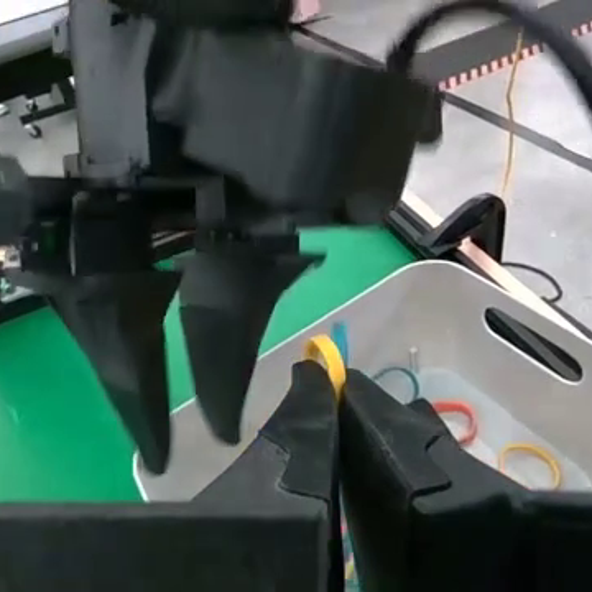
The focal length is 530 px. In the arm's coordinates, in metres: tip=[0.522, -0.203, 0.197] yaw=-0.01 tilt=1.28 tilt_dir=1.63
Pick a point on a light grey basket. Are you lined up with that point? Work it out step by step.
Light grey basket: at (587, 418)
Where the gripper would land, going straight down: (333, 388)
Error right in the image ≈ 0.111 m
Error up in the image ≈ 0.093 m, ignoring height (the point only appears below the landing spot because of the viewpoint)
Image right, in the arm's axes = (cos(yaw), sin(yaw)) = (cos(-0.01), sin(-0.01)) = (1.000, -0.010)
Image up, in the arm's axes = (-sin(yaw), cos(yaw)) = (0.010, 1.000)
Move = error right × image right + error up × image up = 0.111 × (1.000, -0.010) + 0.093 × (0.010, 1.000) = (0.112, 0.092) m
Goal = tip + move = (0.522, -0.203) + (0.112, 0.092) = (0.634, -0.111) m
Distance to move = √(0.112² + 0.092²) = 0.145 m
Lined up (within 0.02 m)? 0.145 ≥ 0.02, so no
